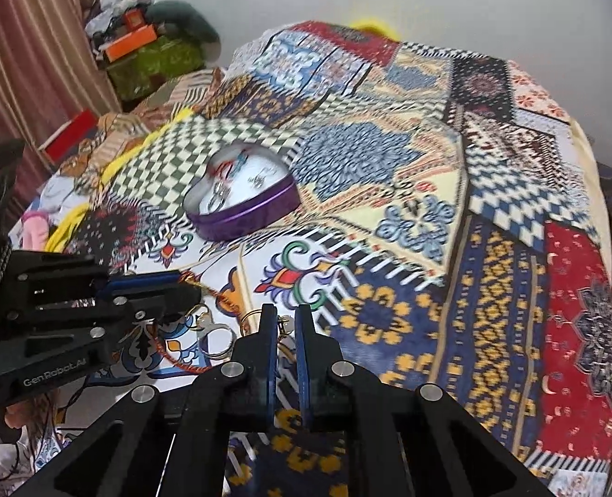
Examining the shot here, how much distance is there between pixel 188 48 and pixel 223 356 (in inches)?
69.80

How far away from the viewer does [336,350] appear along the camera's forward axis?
0.091 metres

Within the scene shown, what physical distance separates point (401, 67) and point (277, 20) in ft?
3.367

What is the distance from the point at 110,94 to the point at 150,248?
176.3 centimetres

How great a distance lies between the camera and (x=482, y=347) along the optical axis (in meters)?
0.136

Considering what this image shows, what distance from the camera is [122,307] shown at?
11.9cm

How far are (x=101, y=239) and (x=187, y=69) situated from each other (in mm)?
1573

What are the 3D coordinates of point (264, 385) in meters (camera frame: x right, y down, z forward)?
(-0.011, 0.039, 0.074)

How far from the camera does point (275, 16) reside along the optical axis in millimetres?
1097

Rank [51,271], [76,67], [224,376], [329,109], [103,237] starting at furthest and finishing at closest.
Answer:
[76,67], [329,109], [103,237], [51,271], [224,376]

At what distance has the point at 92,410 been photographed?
4.33 inches

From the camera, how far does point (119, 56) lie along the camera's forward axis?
0.985m

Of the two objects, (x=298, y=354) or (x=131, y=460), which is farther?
(x=298, y=354)

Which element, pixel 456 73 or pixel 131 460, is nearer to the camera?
pixel 131 460

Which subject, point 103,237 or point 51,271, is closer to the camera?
point 51,271

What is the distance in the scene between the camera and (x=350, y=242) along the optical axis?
0.602 feet

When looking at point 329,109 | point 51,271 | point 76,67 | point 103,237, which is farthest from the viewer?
point 76,67

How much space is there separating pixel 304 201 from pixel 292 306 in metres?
0.117

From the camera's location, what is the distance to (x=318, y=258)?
17.5 centimetres

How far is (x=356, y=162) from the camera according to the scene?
10.15 inches

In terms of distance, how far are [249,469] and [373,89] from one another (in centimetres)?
55.5

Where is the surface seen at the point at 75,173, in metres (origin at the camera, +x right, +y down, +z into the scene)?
(-0.700, -0.229, 0.639)

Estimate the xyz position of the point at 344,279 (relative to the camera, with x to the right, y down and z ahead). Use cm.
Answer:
(2.3, 1.8, 16.9)
